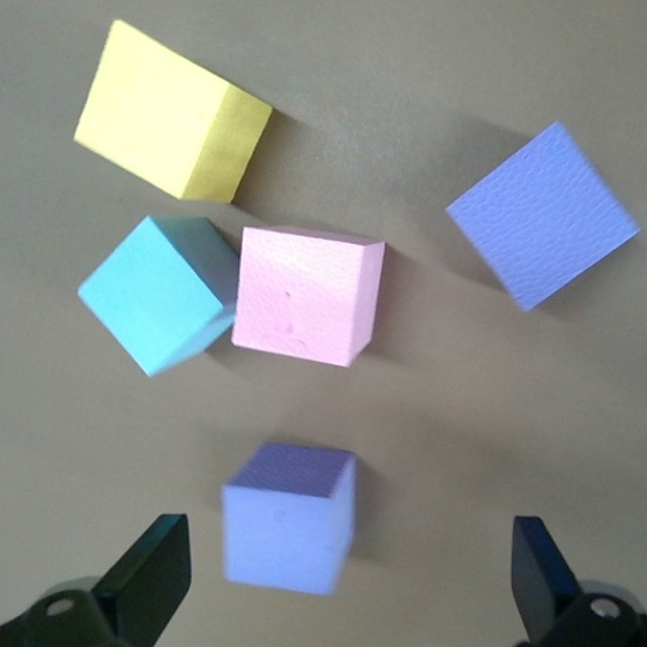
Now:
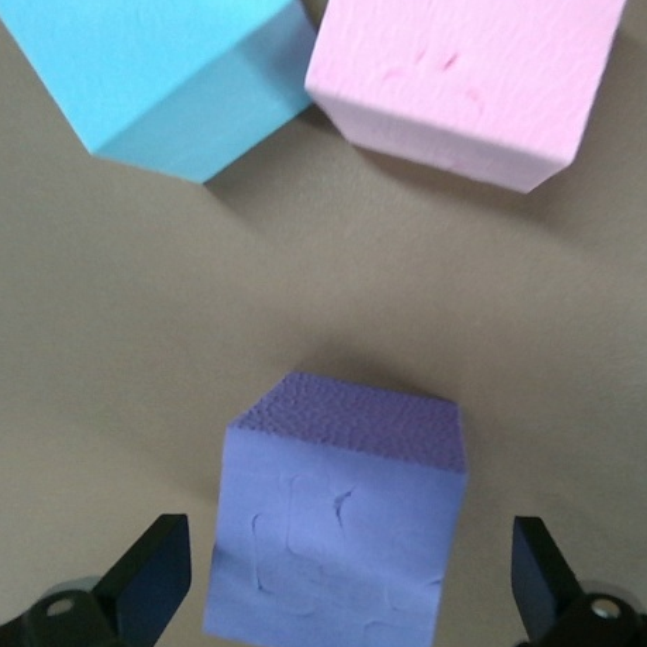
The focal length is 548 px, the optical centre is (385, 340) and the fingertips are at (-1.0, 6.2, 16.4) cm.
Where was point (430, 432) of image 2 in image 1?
[327, 476]
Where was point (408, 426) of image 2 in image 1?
[316, 474]
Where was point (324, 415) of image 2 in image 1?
[272, 472]
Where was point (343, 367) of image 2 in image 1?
[291, 437]
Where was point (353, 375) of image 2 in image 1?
[297, 441]
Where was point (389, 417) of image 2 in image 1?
[308, 469]
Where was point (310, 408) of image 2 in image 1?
[266, 468]
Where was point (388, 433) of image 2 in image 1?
[303, 480]
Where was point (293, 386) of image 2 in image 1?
[261, 454]
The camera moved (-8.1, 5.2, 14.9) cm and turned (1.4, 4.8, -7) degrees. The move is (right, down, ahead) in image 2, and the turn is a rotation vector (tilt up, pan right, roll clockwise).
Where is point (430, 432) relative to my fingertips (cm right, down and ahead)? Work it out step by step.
Match in image 1: (327, 476)
Lens distortion: small
With the camera's turn undone = (327, 476) rotated by (-1.4, -4.8, 7) degrees = (262, 481)
Shift in x = 262 − 430 = -168 px
Pixels from centre = 262 − 385 = -123 px
Depth = (focal length × move right − pixels from centre × move ahead) / shift = (548 × (-8.1) − (-123) × 14.9) / (-168) = (-4438.8 − (-1832.7)) / (-168) = -2606.1 / (-168) = 15.5 cm
Right of the camera = (x − centre x) × depth / focal length = (430 − 385) × 15.5 / 548 = 1.3 cm
Down from the camera = (y − centre y) × depth / focal length = (432 − 340) × 15.5 / 548 = 2.6 cm
Offset = (right, down, depth) − fingertips = (1.3, 2.6, 15.5) − (-1.0, 6.2, 16.4) = (2.3, -3.6, -0.9) cm
Is that point where the fingertips would close? no
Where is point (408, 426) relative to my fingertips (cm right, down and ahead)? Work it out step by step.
Match in image 1: (316, 474)
Lens distortion: small
With the camera's turn undone = (316, 474) rotated by (-1.4, -4.8, 7) degrees = (251, 478)
Shift in x = 251 − 408 = -157 px
Pixels from centre = 251 − 385 = -134 px
Depth = (focal length × move right − pixels from centre × move ahead) / shift = (548 × (-8.1) − (-134) × 14.9) / (-157) = (-4438.8 − (-1996.6)) / (-157) = -2442.2 / (-157) = 15.6 cm
Right of the camera = (x − centre x) × depth / focal length = (408 − 385) × 15.6 / 548 = 0.7 cm
Down from the camera = (y − centre y) × depth / focal length = (426 − 340) × 15.6 / 548 = 2.4 cm
Offset = (right, down, depth) − fingertips = (0.7, 2.4, 15.6) − (-1.0, 6.2, 16.4) = (1.7, -3.8, -0.8) cm
Is that point where the fingertips would close? no
